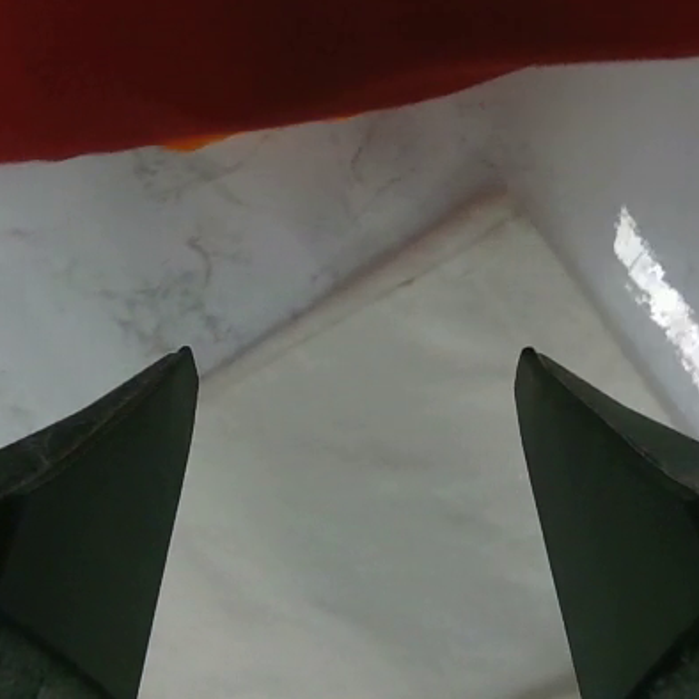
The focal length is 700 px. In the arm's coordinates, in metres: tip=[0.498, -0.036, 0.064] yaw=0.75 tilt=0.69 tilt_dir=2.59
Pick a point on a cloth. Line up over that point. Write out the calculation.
Cloth: at (13, 2)
Spot straight below the gripper: (390, 316)
Error right in the picture ≈ -0.059 m
Error up in the picture ≈ 0.074 m
Picture right, in the arm's axes = (cos(yaw), sin(yaw)) = (cos(0.75), sin(0.75)) = (0.732, 0.682)
Picture up, in the arm's axes = (-sin(yaw), cos(yaw)) = (-0.682, 0.732)
Move = error right × picture right + error up × picture up = -0.059 × (0.732, 0.682) + 0.074 × (-0.682, 0.732) = (-0.094, 0.014) m
New position = tip + move = (0.498, -0.036) + (-0.094, 0.014) = (0.404, -0.022) m
Distance to move = √((-0.094)² + 0.014²) = 0.095 m
Lined up already (within 0.02 m)? 0.095 ≥ 0.02, so no
